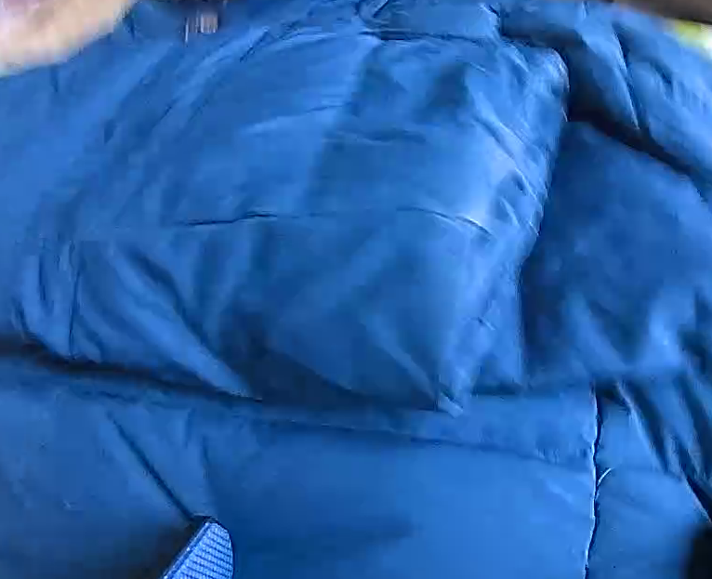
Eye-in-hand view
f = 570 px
In camera coordinates, point (670, 532) has a depth of 3.5 inches.
Of point (469, 76) and point (502, 281), nearest the camera position is point (502, 281).
Point (400, 94) sits 5.7 inches from the camera.
